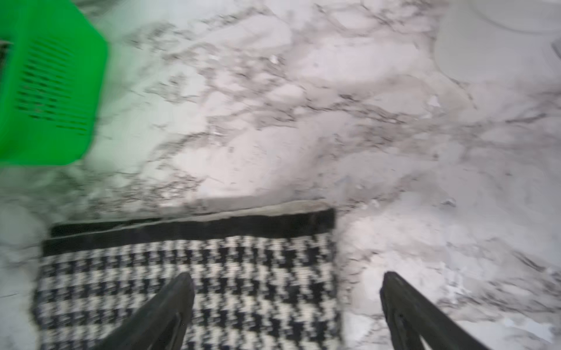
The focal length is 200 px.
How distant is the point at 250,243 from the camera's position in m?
0.18

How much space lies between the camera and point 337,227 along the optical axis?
0.19 m

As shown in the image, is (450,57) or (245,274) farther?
(450,57)

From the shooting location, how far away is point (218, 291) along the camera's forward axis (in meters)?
0.18

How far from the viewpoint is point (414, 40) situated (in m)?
0.21

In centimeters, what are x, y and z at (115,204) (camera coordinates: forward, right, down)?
(25.4, -21.7, 3.7)

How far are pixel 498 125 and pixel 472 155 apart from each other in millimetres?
35

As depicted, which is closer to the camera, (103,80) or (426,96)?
(426,96)

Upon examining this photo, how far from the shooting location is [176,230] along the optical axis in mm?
200

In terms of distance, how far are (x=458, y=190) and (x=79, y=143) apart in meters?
0.44

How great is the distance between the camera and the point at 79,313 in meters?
0.22

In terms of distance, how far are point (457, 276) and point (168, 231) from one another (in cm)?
27.1

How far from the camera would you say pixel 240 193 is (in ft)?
0.72

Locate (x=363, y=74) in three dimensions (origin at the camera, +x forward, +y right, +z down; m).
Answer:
(0.215, 0.090, -0.102)

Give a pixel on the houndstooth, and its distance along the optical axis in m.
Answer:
[234, 286], 0.179 m

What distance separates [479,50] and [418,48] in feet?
0.18

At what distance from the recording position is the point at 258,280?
172 mm
